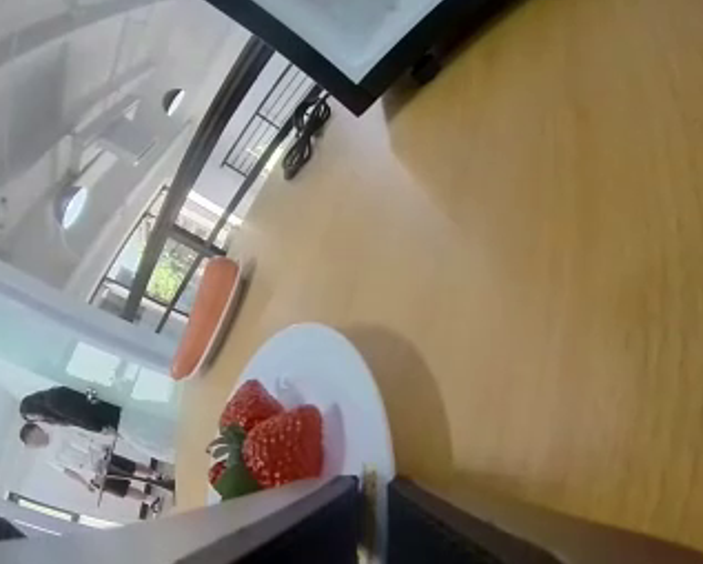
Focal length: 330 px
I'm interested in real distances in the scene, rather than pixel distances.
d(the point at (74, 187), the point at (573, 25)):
430.3 cm
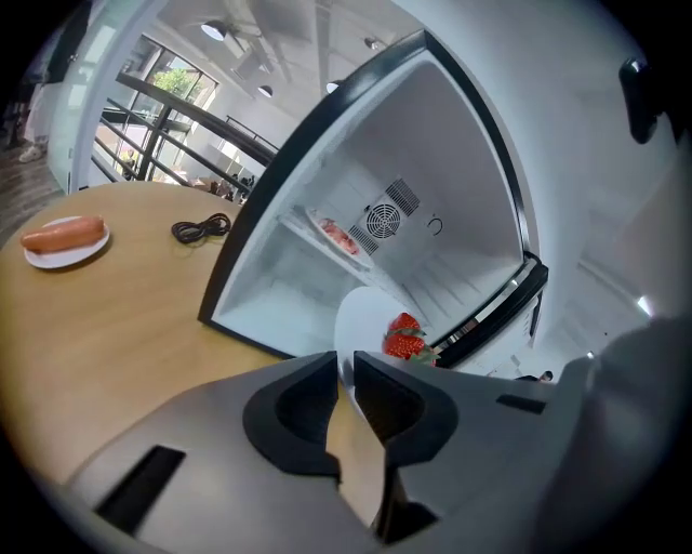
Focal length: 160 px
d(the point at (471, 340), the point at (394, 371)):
28.9 cm
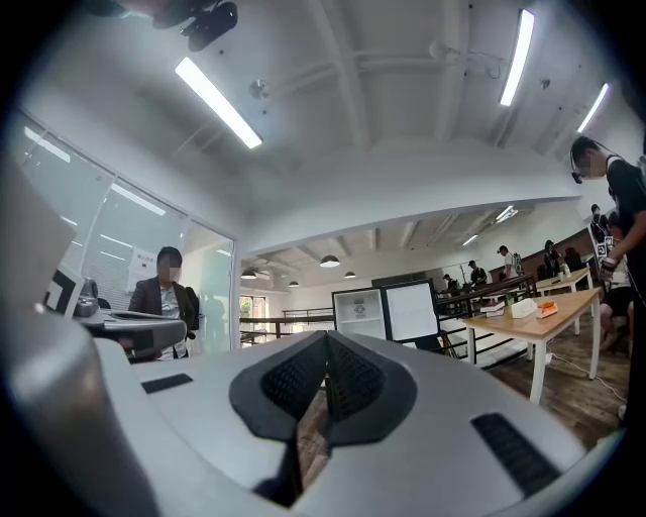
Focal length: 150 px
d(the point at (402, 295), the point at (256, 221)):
264.7 cm
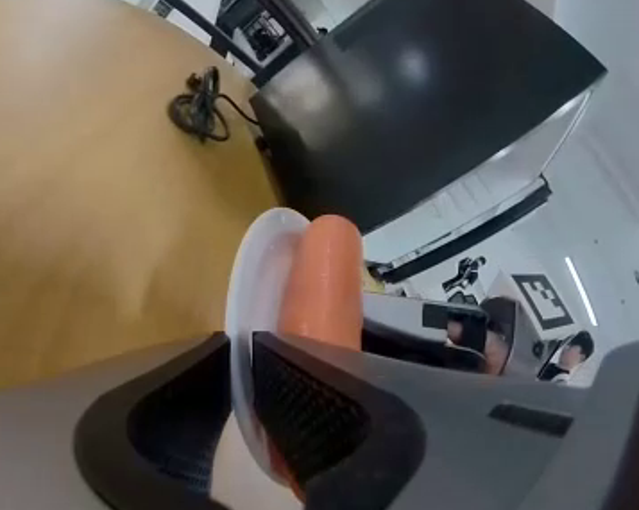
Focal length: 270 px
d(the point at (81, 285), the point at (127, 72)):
26.0 cm
